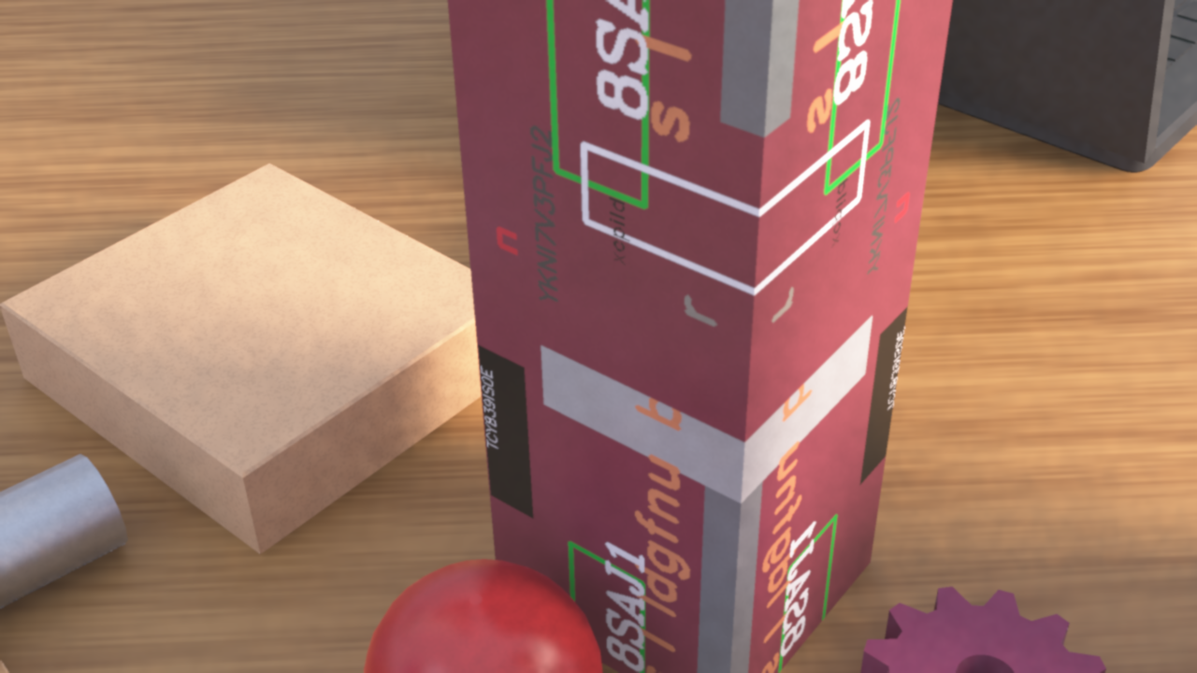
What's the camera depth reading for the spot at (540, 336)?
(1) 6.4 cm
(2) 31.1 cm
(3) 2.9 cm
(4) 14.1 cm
2
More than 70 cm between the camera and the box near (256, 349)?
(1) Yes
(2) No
2
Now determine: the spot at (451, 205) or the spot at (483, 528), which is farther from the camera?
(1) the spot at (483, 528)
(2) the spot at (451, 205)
2
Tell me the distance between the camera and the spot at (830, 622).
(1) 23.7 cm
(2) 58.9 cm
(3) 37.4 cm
3
